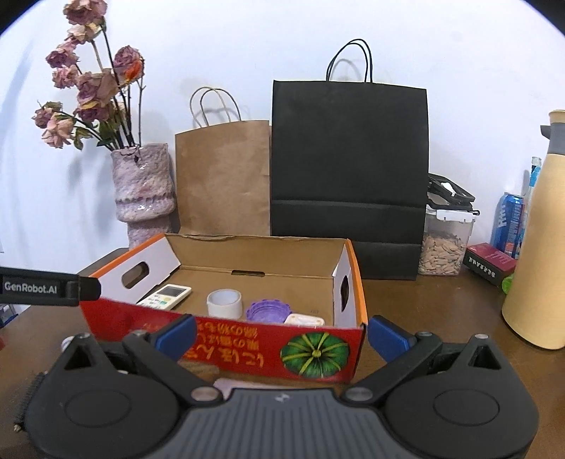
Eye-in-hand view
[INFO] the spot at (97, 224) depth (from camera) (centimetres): 63
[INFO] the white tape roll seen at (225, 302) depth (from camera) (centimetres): 35
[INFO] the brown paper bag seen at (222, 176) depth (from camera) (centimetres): 46
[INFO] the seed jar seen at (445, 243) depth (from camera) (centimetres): 41
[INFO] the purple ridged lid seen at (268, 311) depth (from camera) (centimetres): 31
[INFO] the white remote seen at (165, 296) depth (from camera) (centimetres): 35
